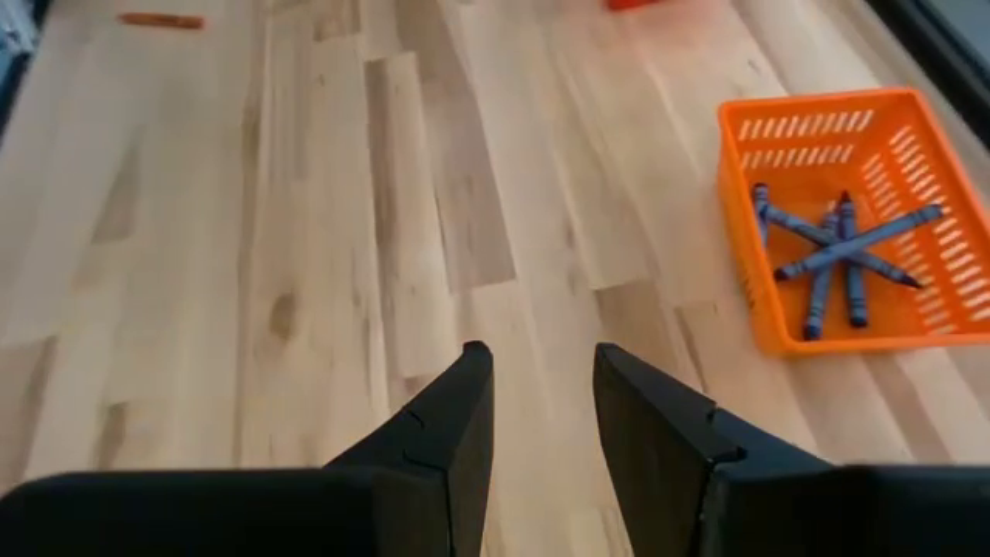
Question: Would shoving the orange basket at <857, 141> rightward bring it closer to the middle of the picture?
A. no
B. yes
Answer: A

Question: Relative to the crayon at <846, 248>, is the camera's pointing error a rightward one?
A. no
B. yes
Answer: A

